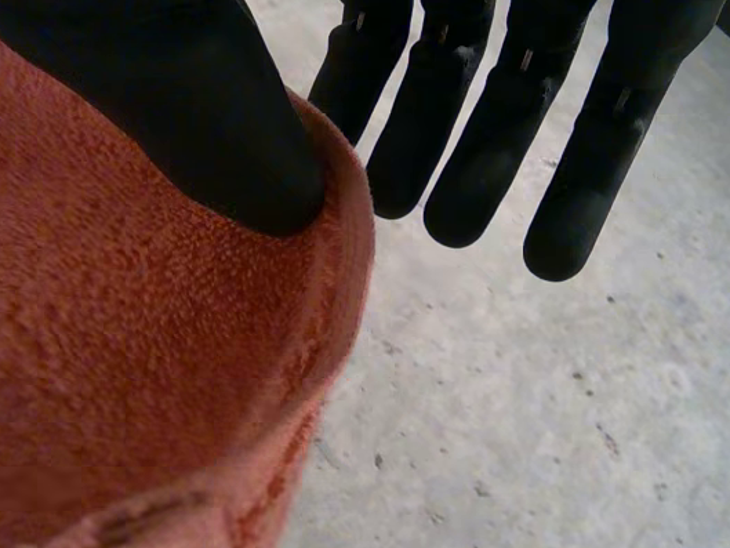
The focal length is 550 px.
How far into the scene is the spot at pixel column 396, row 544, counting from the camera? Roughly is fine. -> 49 cm.
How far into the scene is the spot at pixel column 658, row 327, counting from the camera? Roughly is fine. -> 69 cm.
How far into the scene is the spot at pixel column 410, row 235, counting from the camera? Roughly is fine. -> 65 cm.
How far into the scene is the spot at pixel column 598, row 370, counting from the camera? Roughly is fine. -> 63 cm.
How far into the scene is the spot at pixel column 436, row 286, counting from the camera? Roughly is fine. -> 63 cm.
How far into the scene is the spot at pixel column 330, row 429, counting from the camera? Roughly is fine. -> 52 cm.
